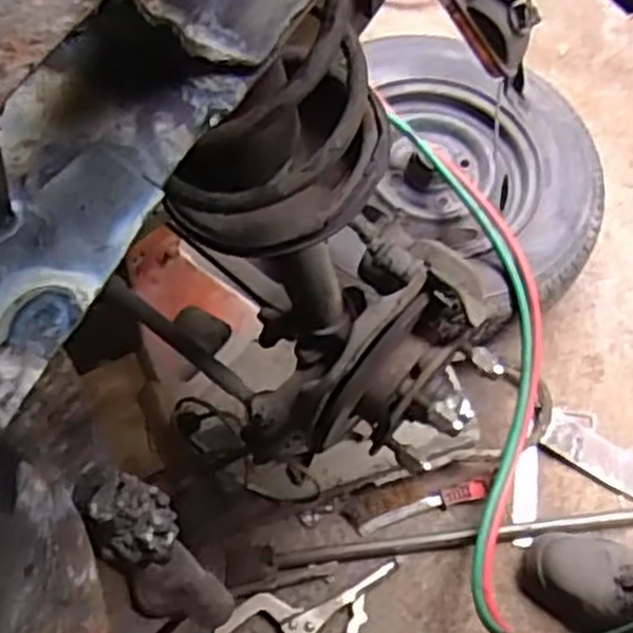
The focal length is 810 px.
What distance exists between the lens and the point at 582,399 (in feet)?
4.167

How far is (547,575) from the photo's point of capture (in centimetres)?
109.8

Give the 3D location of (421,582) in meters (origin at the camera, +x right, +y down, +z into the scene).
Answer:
(0.147, 0.373, 1.127)

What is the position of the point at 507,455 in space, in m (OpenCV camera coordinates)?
(0.279, 0.204, 1.178)

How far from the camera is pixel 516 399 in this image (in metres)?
1.225

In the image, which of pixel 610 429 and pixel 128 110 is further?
pixel 610 429

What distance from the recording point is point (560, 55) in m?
1.651

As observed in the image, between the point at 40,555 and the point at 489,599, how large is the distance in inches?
34.07

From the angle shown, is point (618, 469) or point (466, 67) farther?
point (466, 67)

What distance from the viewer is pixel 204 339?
1.242m

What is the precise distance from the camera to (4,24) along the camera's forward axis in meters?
0.153

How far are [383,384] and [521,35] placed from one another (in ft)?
1.539

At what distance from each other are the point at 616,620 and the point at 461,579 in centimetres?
20.9

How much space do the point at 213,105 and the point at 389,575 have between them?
3.337 feet

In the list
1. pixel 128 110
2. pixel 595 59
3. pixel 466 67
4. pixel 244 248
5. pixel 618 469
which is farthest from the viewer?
pixel 595 59

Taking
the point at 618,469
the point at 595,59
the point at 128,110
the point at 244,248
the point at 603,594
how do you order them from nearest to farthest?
the point at 128,110, the point at 244,248, the point at 603,594, the point at 618,469, the point at 595,59

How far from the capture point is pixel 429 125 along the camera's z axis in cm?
134.6

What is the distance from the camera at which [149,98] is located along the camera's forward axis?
0.663 feet

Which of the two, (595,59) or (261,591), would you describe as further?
(595,59)

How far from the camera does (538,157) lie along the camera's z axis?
1291mm

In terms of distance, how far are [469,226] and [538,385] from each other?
26.4 cm

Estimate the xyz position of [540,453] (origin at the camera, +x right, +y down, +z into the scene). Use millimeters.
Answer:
(333, 204, 1199)

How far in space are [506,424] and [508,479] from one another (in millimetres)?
99
